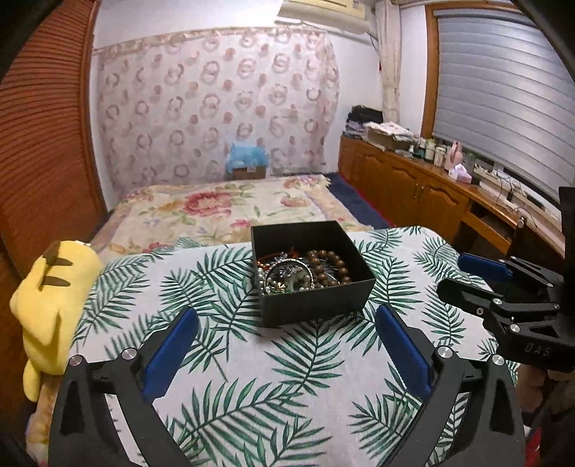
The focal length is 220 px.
Q1. Which of the two, point (328, 212) or point (175, 142), is further from the camera?
A1. point (175, 142)

Q2. how far is it point (293, 212) to point (127, 145)
A2. 173.2 cm

Q3. Can you tell how far point (127, 145) is from the camera?
A3. 149.3 cm

